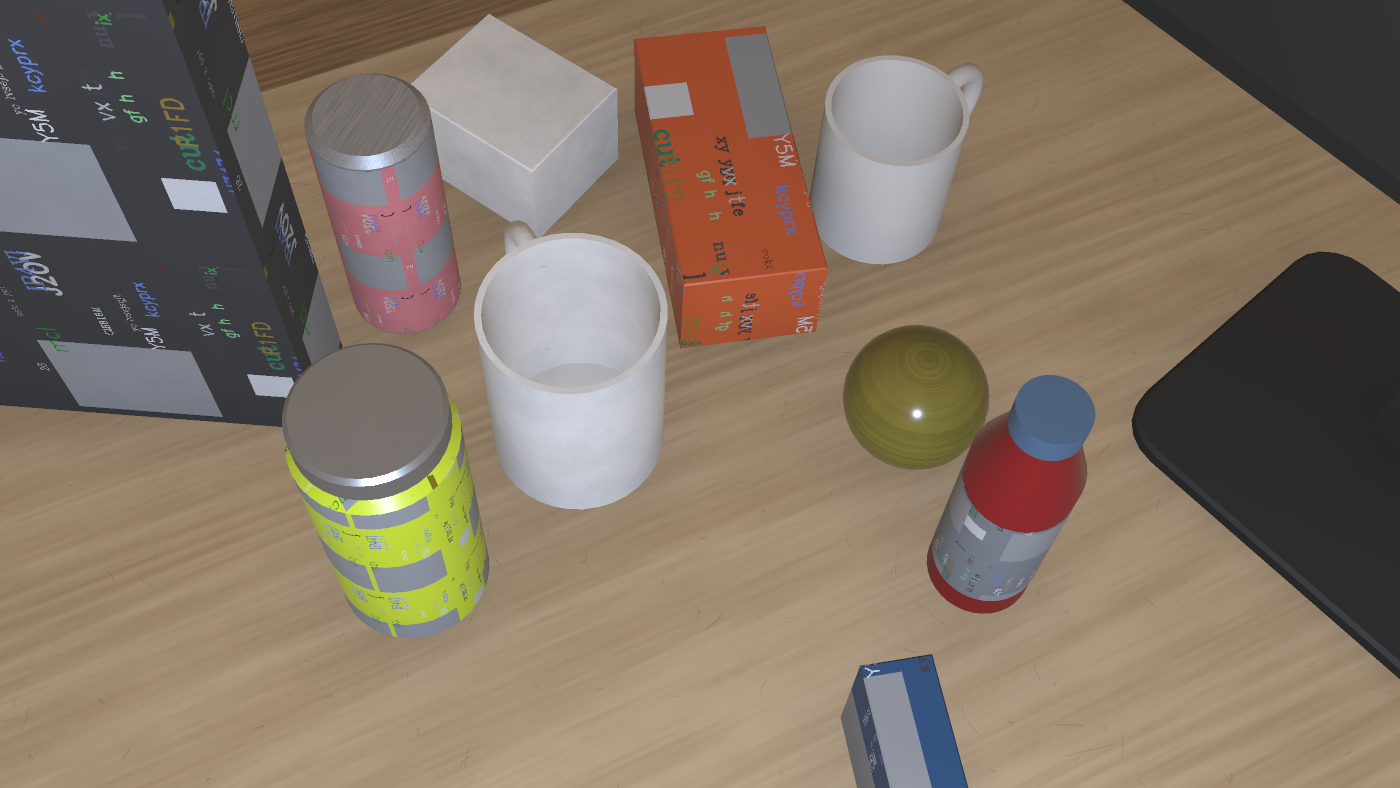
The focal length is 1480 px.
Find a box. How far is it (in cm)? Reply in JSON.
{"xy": [727, 188], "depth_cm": 70.9}
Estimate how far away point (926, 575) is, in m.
0.67
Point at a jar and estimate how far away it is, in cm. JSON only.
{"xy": [388, 487], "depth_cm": 52.6}
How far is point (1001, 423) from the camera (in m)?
0.57
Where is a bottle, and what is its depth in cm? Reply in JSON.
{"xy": [1012, 496], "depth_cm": 57.3}
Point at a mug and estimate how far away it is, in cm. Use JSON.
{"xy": [573, 340], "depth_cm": 69.9}
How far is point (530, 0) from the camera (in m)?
1.84
